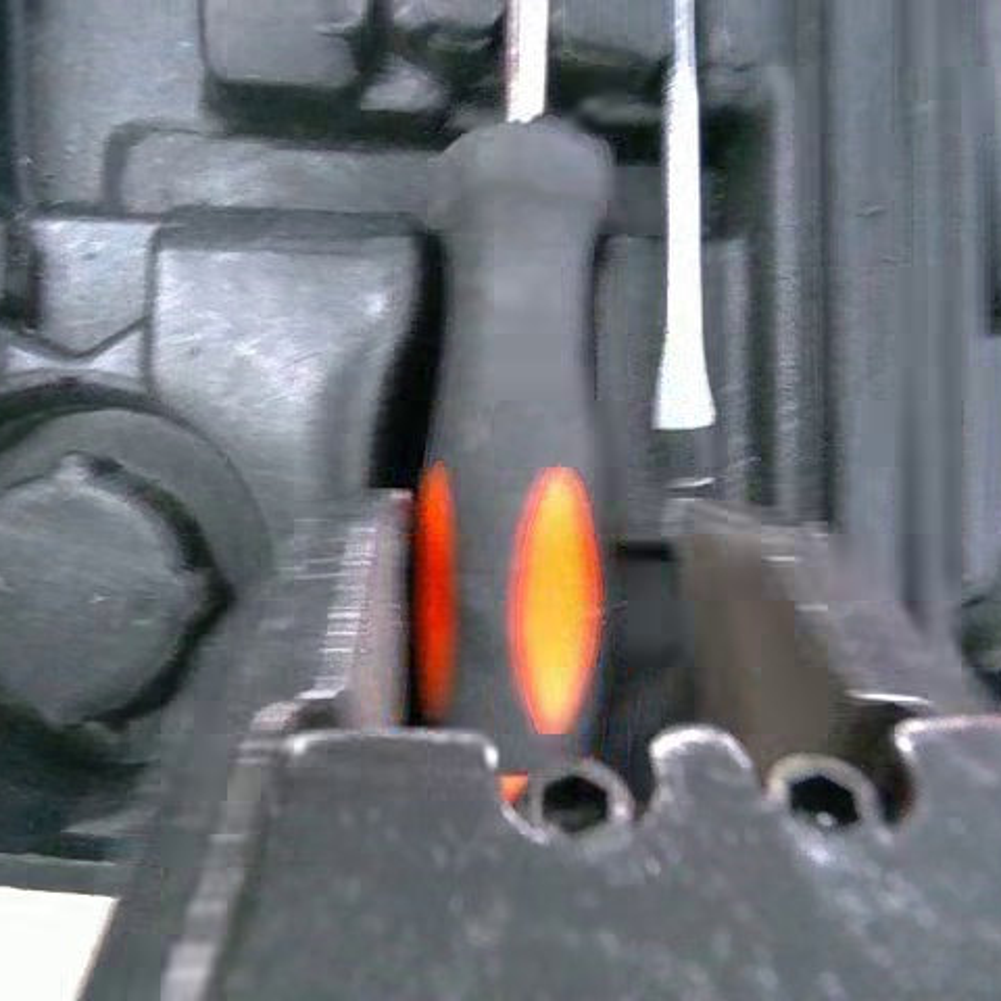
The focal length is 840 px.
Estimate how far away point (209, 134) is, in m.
0.121
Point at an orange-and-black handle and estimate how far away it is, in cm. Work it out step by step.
Location: (509, 582)
Edges: (431, 445), (595, 448)
Size in the image = √((595 - 431)² + (448 - 445)²) = 164 px
True size ≈ 2.1 cm
Distance from the camera = focal length × true size / size in the image = 840 × 2.1 / 164 = 10.8 cm
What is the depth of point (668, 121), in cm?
11.7
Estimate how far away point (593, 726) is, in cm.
10.8
